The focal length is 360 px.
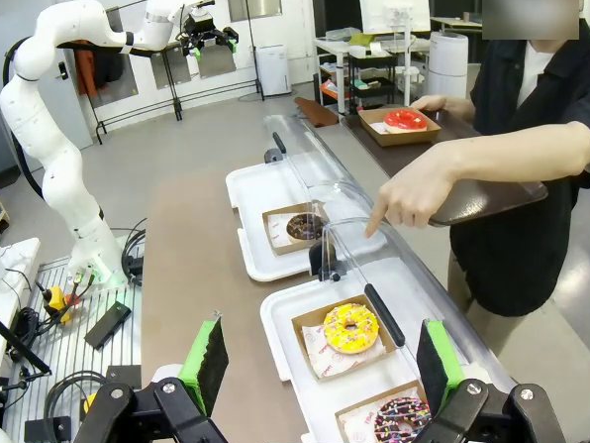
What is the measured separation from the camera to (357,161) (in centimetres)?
270.4

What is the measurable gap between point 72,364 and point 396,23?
104.42 inches

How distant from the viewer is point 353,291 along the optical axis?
674mm

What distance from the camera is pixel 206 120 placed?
3.816 m

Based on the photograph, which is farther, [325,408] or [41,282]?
[41,282]

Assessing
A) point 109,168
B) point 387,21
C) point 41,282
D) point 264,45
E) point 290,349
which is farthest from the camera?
point 264,45

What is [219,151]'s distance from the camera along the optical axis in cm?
314.3

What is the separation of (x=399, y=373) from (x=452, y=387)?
19.33 inches

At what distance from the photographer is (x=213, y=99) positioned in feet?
13.926

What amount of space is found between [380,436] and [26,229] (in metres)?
3.329

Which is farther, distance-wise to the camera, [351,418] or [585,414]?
[585,414]

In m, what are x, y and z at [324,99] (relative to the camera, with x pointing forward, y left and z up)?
(3.615, -0.300, 1.267)

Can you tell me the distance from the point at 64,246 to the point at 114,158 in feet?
4.497

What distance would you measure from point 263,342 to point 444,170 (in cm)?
42.0

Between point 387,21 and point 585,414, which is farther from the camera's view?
point 387,21

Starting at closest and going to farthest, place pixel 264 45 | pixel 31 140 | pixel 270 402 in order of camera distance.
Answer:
1. pixel 270 402
2. pixel 31 140
3. pixel 264 45

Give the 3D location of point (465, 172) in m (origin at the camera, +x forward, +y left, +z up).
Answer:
(0.403, -0.207, 0.059)

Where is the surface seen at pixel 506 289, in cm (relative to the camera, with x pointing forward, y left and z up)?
(72.0, -48.3, -15.5)

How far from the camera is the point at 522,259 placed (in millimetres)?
650

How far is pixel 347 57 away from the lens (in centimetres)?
309.9

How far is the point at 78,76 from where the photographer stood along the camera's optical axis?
11.479ft

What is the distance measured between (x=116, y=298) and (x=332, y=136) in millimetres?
2494

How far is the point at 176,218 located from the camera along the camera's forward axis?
3.068 feet
